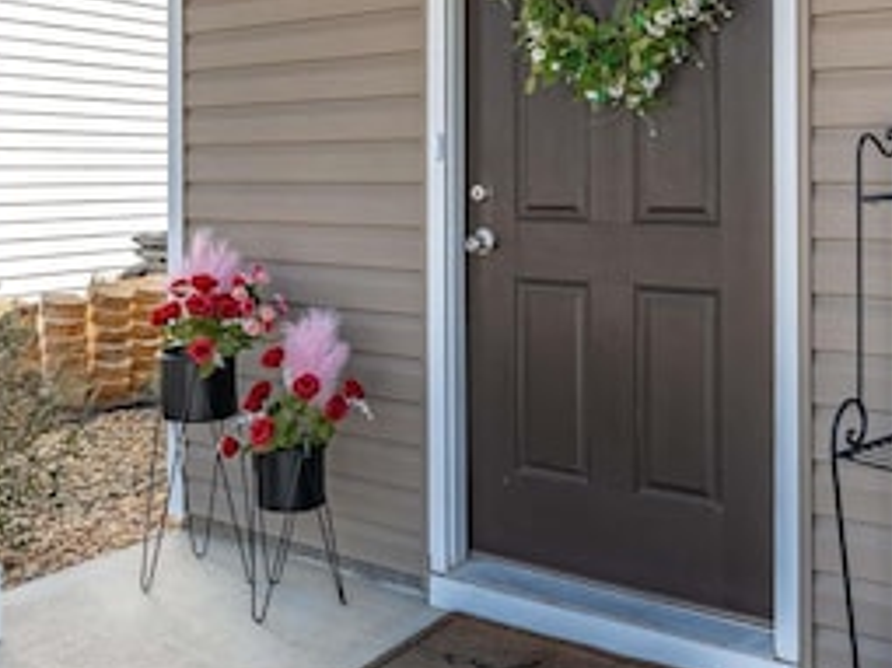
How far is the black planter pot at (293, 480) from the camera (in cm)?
305.3
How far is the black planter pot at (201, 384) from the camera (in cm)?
316.8
